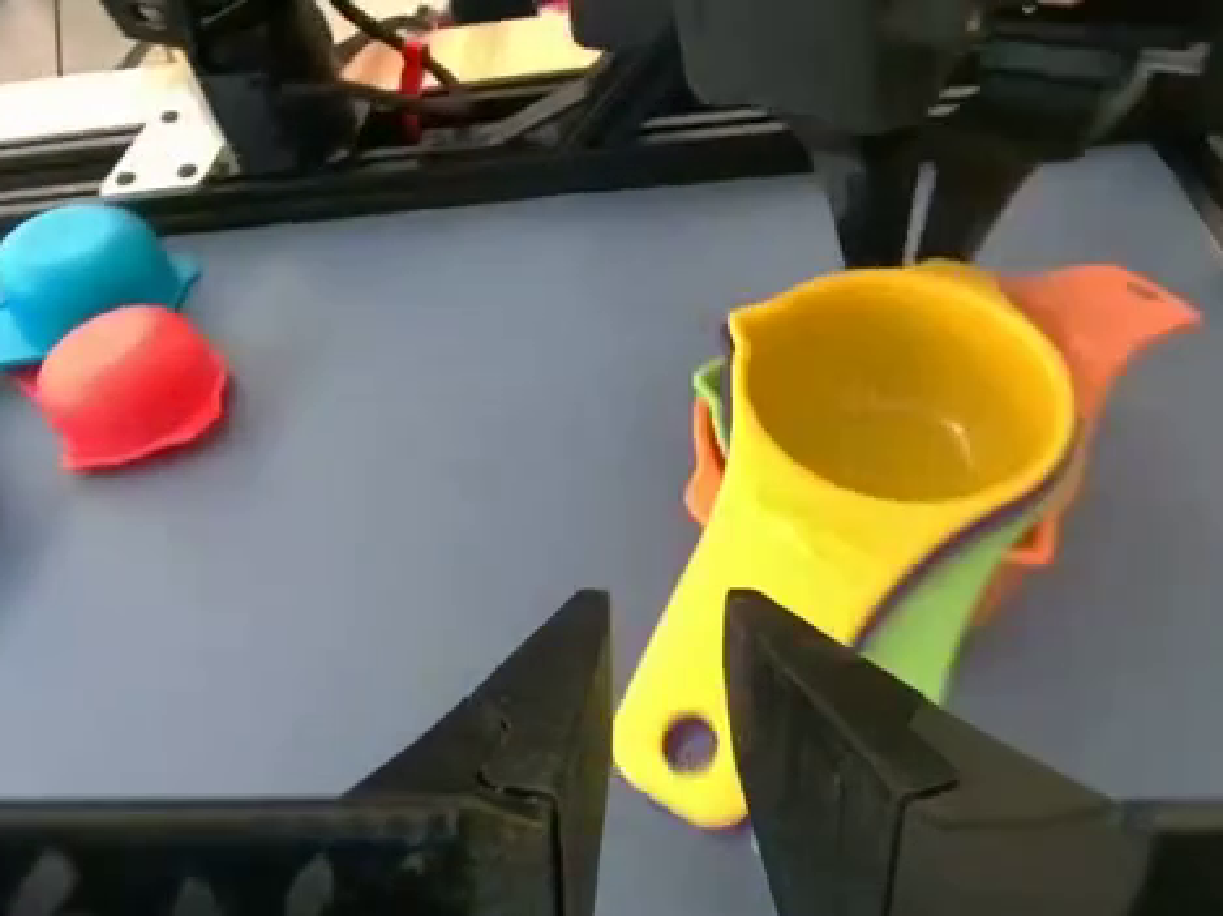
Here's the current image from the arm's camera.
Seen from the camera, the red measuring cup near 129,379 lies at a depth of 28 centimeters.
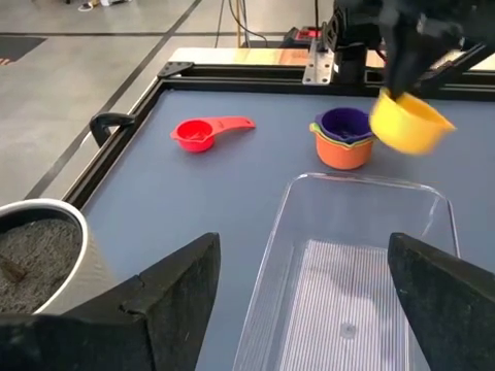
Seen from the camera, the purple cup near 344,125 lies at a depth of 47 centimeters.
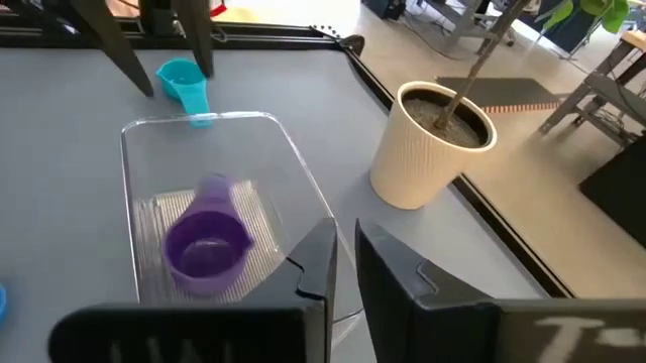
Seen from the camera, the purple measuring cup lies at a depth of 34 centimeters.
